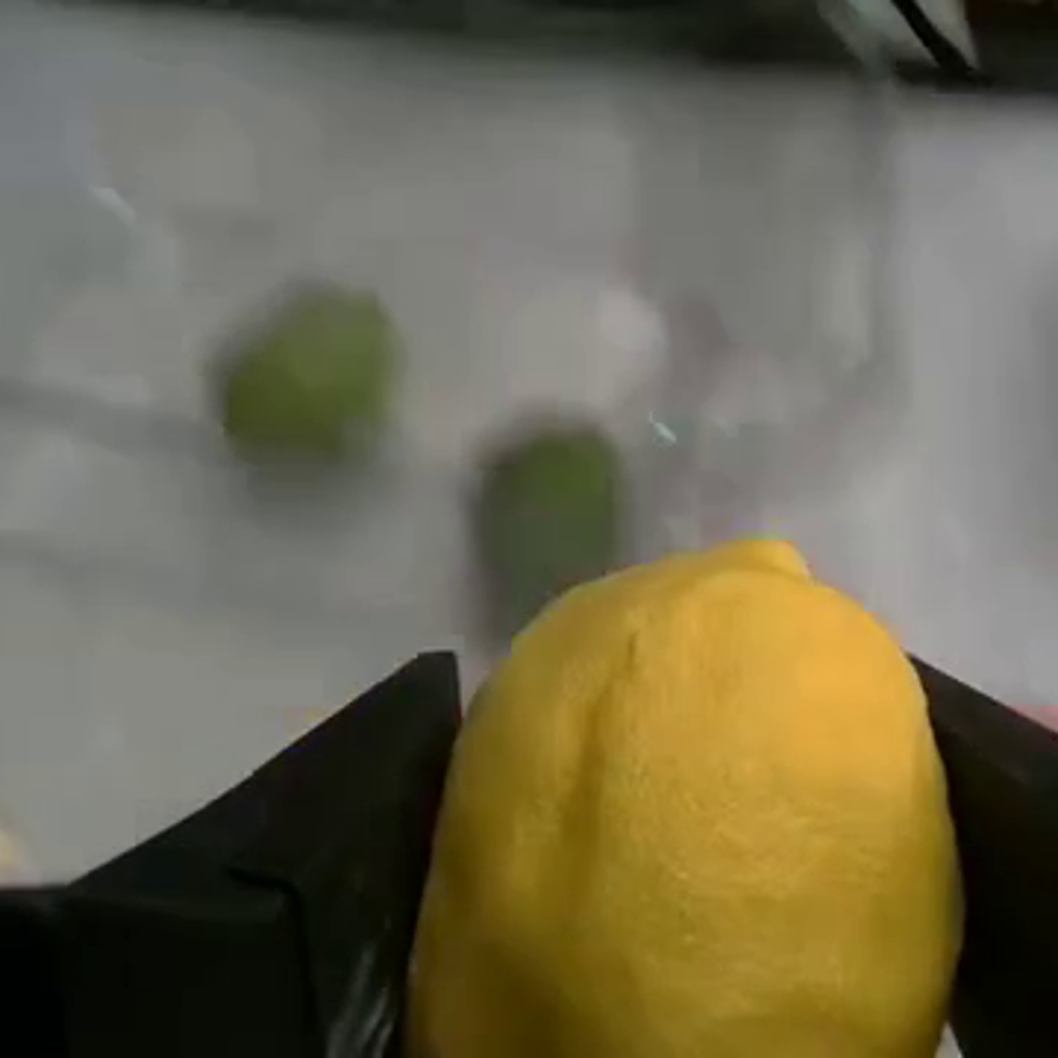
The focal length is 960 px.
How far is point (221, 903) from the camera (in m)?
0.055
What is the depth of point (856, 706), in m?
0.078
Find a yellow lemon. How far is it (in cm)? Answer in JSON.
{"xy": [692, 792], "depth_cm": 7.2}
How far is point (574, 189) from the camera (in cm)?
38.4
